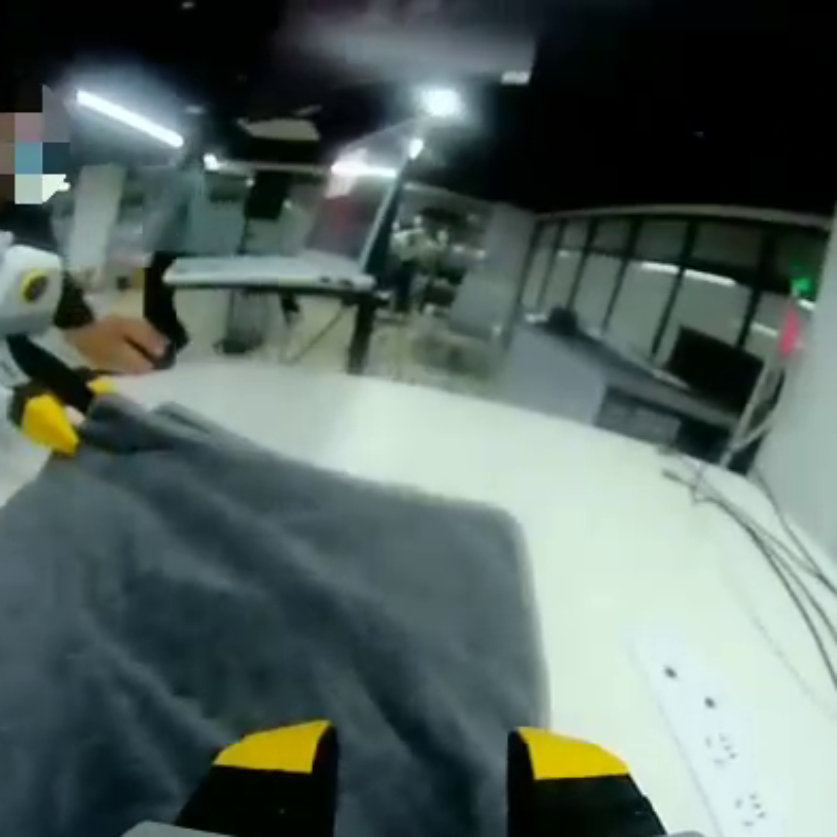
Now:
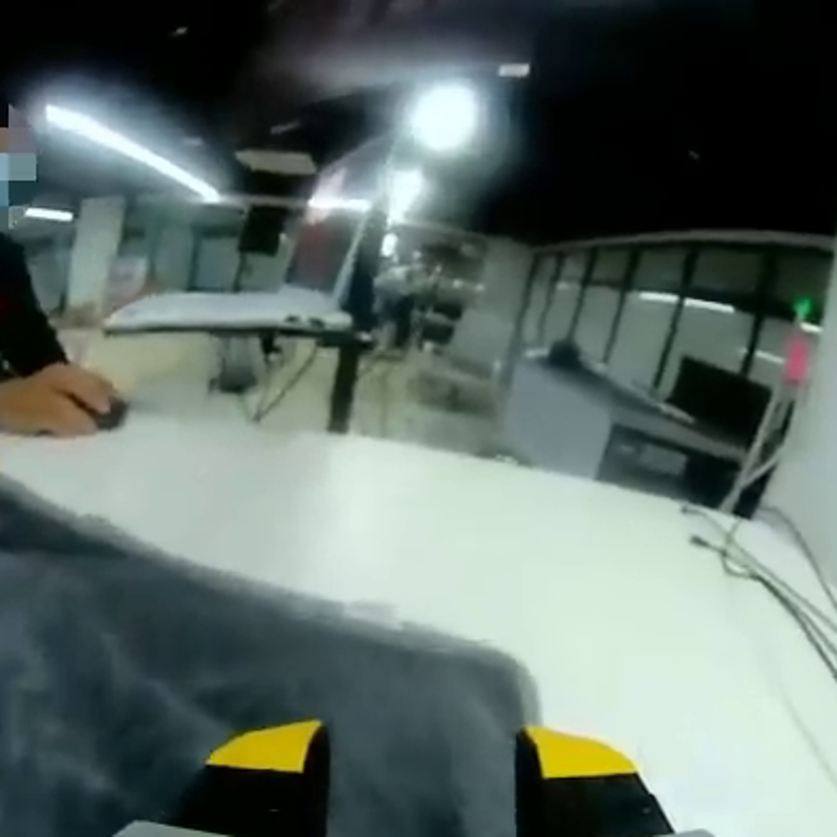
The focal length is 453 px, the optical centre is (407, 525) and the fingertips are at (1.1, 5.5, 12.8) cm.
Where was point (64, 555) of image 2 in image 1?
[166, 448]
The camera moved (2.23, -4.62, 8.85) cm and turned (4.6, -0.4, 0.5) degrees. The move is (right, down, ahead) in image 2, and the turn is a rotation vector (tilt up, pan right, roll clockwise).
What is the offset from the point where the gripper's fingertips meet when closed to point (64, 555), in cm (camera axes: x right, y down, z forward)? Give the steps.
Same point in image 1: (166, 448)
Lens distortion: too large to triangulate
Estimated depth ≈ 20.0 cm
Right of the camera ≈ -19.2 cm
Down from the camera ≈ 1.7 cm
From the fingertips = (right, down, depth) − fingertips = (-19.2, 1.7, 20.0) − (1.1, 5.5, 12.8) = (-20.3, -3.8, 7.2) cm
Between the fingers? no
